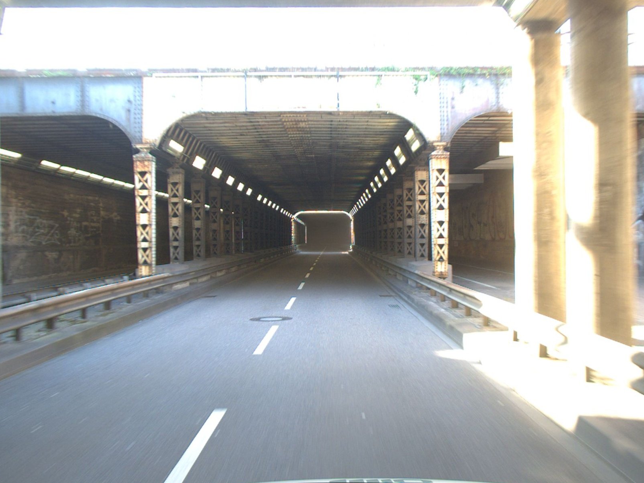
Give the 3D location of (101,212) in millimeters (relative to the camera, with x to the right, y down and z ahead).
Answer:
(-10497, -1317, 31400)

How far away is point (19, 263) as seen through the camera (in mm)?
22847

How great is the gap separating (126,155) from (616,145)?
69.2 ft

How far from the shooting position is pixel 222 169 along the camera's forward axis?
89.1 feet

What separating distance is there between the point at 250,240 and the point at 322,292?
1874 cm

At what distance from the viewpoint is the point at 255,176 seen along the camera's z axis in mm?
33977

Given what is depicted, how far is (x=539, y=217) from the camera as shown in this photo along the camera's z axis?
857 centimetres

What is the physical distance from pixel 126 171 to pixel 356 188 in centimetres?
1718

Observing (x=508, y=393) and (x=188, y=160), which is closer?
(x=508, y=393)

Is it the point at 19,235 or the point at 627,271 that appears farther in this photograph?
the point at 19,235

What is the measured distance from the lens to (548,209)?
8564 millimetres

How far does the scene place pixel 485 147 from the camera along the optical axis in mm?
24041

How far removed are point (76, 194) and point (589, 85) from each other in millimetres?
25453

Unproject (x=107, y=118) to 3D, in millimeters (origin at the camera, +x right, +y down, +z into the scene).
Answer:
(-5676, -3100, 17431)

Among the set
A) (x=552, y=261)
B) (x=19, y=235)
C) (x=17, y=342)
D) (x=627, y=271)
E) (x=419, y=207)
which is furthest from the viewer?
(x=19, y=235)

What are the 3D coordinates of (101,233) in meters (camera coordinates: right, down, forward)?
(-10.48, -0.36, 31.35)

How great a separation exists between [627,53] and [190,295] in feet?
44.9

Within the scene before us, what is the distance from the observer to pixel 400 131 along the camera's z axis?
792 inches

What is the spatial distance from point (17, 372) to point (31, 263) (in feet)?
56.4

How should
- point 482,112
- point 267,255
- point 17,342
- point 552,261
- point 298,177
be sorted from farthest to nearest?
point 267,255
point 298,177
point 482,112
point 17,342
point 552,261

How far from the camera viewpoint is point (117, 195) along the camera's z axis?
33.8 m

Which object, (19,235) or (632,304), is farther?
(19,235)

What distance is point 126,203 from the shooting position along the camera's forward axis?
35.3 meters
